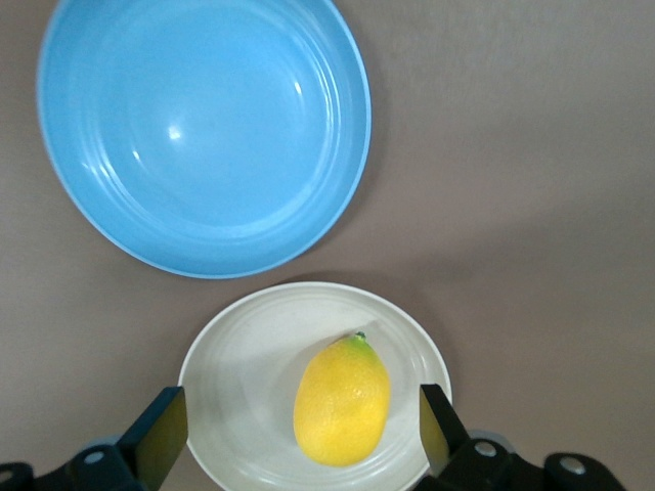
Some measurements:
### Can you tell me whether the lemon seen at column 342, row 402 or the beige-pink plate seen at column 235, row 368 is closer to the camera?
Of the lemon seen at column 342, row 402 and the beige-pink plate seen at column 235, row 368, nearest the camera position is the lemon.

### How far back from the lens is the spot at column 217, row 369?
Seen from the camera, the spot at column 217, row 369 lies at a depth of 29.4 cm.

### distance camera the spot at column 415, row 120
Measured from the camera, the spot at column 415, row 120 is 26.1 cm away.

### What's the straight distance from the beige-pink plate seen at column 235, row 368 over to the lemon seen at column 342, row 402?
The Euclidean distance from the beige-pink plate seen at column 235, row 368 to the lemon seen at column 342, row 402 measures 9.4 cm.

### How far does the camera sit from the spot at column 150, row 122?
The spot at column 150, row 122 has a depth from the camera of 25.5 cm.

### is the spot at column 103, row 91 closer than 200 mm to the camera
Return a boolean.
False

